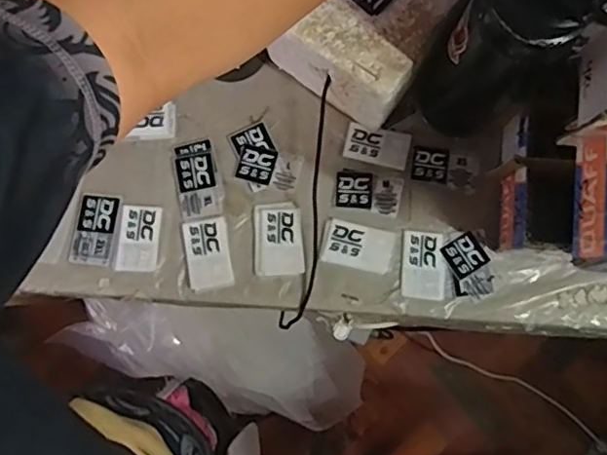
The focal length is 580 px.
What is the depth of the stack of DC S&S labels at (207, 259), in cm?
57.5
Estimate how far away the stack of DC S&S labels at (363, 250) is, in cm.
57.7
